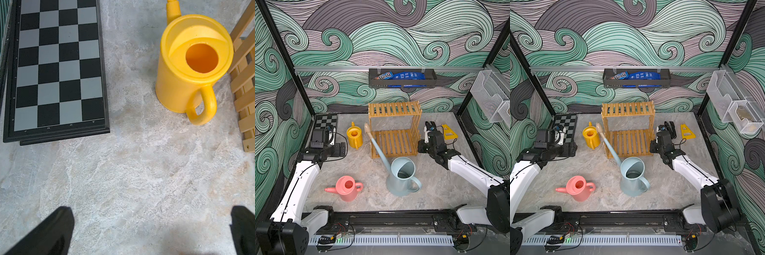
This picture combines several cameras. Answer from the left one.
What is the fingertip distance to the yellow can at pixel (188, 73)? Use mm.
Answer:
157 millimetres.
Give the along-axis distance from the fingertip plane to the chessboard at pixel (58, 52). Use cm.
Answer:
25.3 centimetres.
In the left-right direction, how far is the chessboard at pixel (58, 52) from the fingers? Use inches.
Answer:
Left: 6.5 inches.
